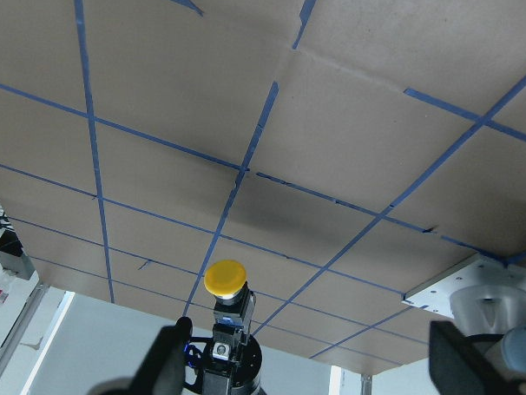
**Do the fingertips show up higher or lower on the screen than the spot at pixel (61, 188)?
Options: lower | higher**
lower

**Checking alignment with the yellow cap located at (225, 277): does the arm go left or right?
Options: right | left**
left

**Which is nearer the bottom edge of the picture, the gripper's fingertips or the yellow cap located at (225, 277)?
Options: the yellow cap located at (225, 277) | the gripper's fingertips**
the gripper's fingertips

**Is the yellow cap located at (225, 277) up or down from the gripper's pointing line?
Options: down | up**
down

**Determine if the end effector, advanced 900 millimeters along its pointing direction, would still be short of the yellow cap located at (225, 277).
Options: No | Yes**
No

